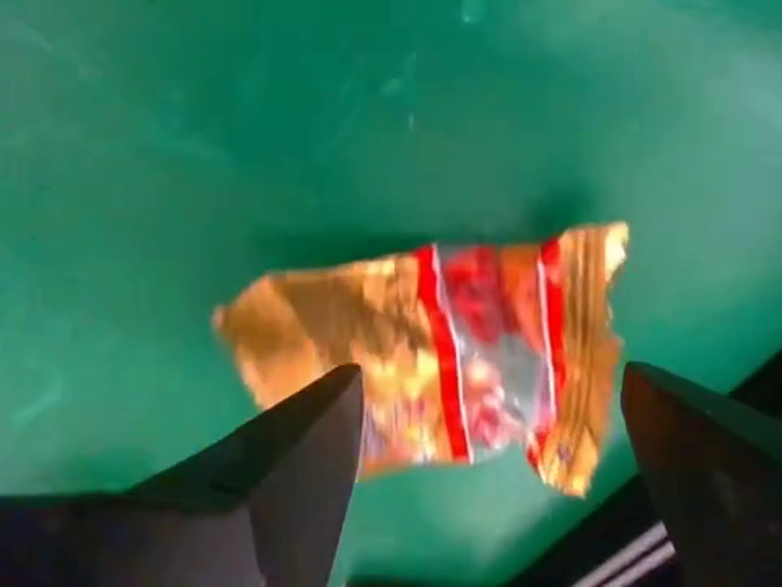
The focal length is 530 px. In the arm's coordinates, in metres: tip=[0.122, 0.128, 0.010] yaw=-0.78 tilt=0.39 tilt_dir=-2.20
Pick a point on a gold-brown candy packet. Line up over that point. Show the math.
Gold-brown candy packet: at (443, 374)
Spot straight below the gripper: (502, 382)
Gap right in the image ≈ -0.012 m
Gap up in the image ≈ 0.001 m
Image right, in the arm's axes = (cos(yaw), sin(yaw)) = (cos(-0.78), sin(-0.78)) = (0.711, -0.703)
Image up, in the arm's axes = (-sin(yaw), cos(yaw)) = (0.703, 0.711)
Move = gap right × image right + gap up × image up = -0.012 × (0.711, -0.703) + 0.001 × (0.703, 0.711) = (-0.008, 0.009) m
Target = tip + move = (0.122, 0.128) + (-0.008, 0.009) = (0.114, 0.137) m
Distance to move = √((-0.008)² + 0.009²) = 0.012 m
Lined up already (within 0.02 m)? 0.012 < 0.02, so yes
